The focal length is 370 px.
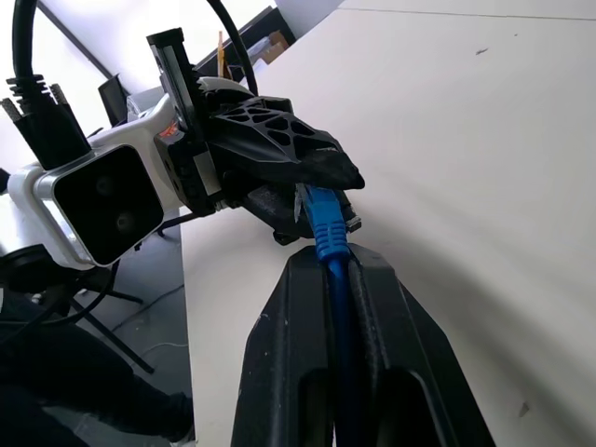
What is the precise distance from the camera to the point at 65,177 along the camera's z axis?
135 millimetres

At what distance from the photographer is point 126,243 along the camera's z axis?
0.523 feet

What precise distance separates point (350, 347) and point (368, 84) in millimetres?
363

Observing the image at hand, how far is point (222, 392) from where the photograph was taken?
9.32 inches

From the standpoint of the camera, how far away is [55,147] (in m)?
0.139

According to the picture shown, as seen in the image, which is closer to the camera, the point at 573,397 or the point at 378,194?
the point at 573,397

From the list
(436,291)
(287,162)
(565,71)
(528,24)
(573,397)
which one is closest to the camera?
(287,162)

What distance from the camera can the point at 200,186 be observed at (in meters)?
0.159

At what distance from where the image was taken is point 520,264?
0.172 metres

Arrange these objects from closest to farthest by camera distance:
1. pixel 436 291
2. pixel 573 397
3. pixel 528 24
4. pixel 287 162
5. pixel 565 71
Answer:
pixel 287 162 → pixel 573 397 → pixel 436 291 → pixel 565 71 → pixel 528 24

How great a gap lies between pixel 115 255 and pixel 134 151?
4.5cm

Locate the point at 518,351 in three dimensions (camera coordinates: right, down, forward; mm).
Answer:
(94, 54, 151)

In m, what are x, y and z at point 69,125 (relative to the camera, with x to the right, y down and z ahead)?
(-0.087, -0.038, 0.141)

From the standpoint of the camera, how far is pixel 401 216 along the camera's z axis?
0.235 m

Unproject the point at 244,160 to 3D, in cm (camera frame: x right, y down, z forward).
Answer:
(-1.7, -2.2, 13.0)

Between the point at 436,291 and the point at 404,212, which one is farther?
the point at 404,212

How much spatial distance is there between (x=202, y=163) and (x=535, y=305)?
15.6cm

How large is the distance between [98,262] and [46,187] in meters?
0.035

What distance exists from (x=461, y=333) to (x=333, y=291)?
120 mm

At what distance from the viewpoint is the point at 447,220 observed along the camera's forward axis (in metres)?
0.212

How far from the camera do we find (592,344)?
138 millimetres

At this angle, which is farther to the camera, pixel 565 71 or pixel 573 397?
pixel 565 71

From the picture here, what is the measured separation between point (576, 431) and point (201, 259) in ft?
0.972
